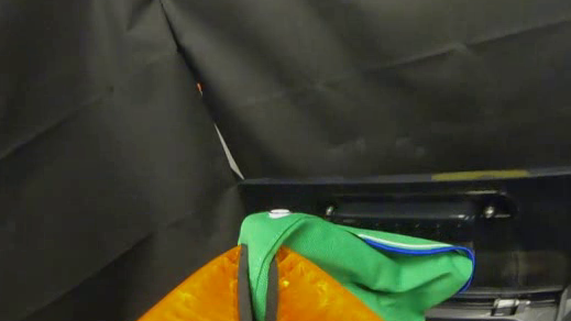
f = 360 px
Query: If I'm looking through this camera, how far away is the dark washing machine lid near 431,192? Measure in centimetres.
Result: 28.4 centimetres
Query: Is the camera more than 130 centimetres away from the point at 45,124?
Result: No
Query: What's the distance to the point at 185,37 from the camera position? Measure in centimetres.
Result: 74.1 centimetres
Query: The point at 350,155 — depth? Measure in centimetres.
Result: 85.8 centimetres
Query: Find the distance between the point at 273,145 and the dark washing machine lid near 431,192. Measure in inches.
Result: 23.7 inches
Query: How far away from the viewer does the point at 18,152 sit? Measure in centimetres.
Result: 54.9 centimetres
